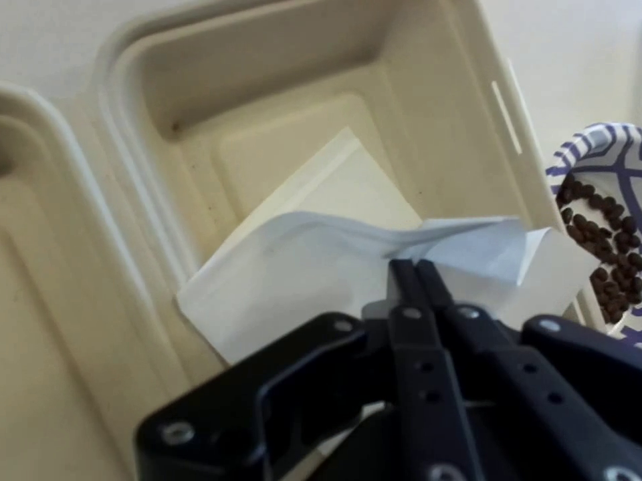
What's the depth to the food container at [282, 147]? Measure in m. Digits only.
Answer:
0.217
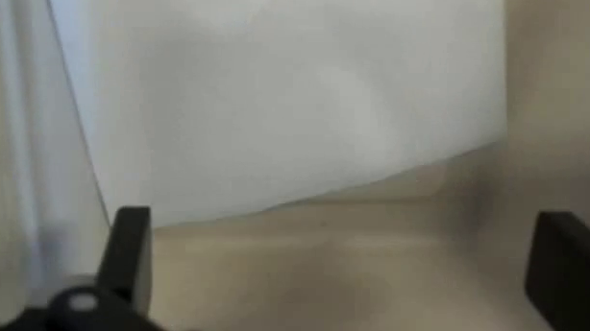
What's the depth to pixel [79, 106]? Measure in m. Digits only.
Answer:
0.165
